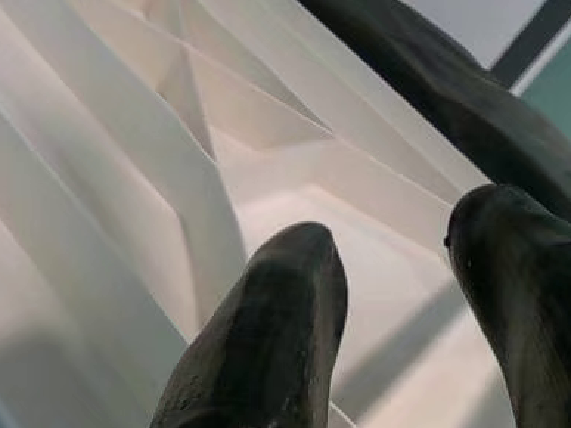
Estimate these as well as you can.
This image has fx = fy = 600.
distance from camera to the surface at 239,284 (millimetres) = 79
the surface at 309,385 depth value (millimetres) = 66
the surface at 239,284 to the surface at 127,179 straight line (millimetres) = 136
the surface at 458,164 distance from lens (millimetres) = 279
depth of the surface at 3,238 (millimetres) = 165
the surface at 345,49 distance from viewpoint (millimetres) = 306
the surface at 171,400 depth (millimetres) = 65
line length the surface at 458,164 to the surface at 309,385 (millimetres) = 232
